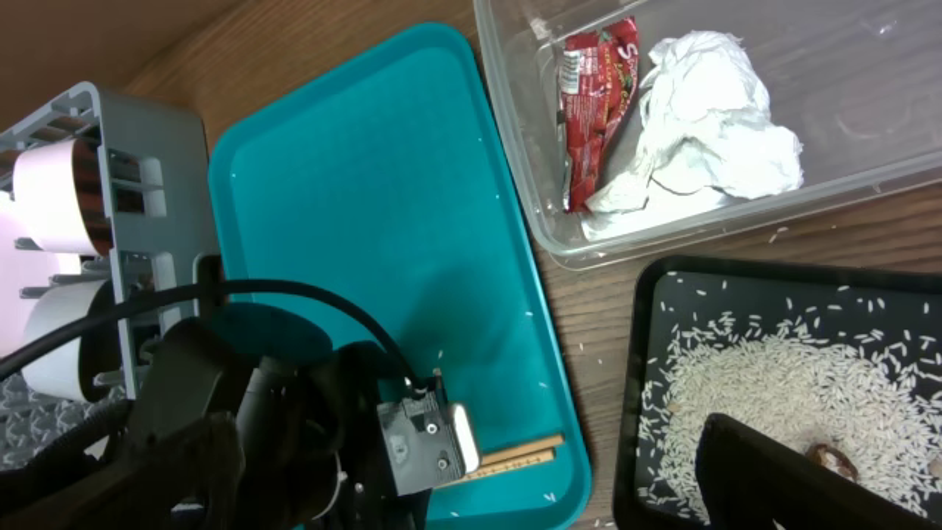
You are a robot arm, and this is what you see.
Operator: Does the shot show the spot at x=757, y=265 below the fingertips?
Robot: no
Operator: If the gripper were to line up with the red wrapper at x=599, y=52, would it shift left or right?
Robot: right
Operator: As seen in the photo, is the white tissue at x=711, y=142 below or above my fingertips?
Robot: above
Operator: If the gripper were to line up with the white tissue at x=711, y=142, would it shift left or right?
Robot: right
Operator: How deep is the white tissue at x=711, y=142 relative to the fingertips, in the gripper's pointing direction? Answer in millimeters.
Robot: 228 mm
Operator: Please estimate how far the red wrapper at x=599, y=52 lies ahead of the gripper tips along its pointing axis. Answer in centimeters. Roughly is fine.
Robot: 29 cm
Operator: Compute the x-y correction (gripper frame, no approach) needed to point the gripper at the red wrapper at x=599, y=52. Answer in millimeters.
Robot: right: 90 mm and up: 67 mm
